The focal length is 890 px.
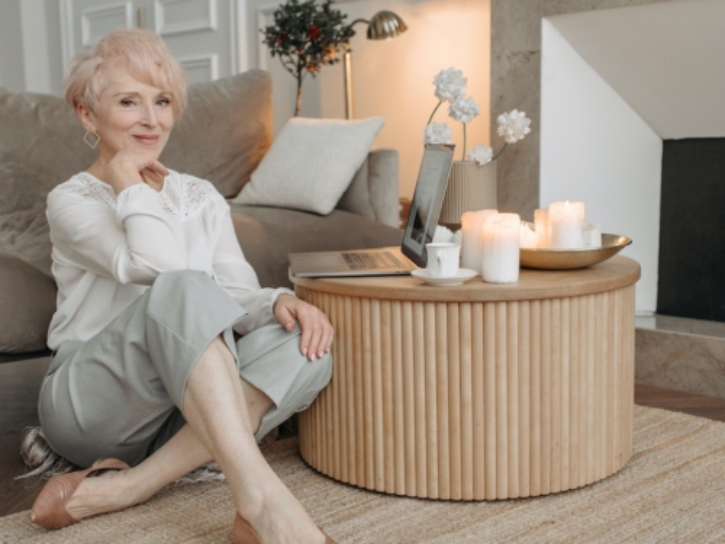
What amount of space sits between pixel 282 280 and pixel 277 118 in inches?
78.3

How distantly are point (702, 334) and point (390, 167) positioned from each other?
1.06m

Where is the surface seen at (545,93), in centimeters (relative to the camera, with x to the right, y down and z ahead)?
(56, -54, 269)

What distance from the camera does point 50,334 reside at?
1786 millimetres

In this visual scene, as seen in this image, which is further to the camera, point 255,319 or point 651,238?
point 651,238

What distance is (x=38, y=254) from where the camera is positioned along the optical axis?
7.59 feet

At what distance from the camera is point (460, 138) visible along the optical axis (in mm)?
3299

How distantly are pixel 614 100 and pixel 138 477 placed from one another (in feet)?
6.29

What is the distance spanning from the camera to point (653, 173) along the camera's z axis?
283cm

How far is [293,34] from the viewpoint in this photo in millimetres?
3476

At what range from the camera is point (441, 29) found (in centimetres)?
348

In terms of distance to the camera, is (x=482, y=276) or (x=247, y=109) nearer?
(x=482, y=276)

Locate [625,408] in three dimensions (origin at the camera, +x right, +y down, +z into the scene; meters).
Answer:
(0.51, 0.26, 1.70)

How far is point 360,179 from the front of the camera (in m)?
2.78

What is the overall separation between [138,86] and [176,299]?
511 millimetres

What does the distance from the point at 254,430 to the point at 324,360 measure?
0.59ft

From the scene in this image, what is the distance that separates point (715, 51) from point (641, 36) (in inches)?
8.3

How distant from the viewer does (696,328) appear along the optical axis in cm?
262

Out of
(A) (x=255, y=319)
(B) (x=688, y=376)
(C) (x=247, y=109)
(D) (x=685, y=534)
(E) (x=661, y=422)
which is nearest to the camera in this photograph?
(D) (x=685, y=534)

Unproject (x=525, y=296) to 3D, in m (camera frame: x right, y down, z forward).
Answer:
(0.28, 0.04, 1.51)

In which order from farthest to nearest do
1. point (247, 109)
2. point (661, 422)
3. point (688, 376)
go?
point (247, 109) > point (688, 376) > point (661, 422)

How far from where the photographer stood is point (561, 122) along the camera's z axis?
273cm

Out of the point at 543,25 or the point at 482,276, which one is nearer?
the point at 482,276
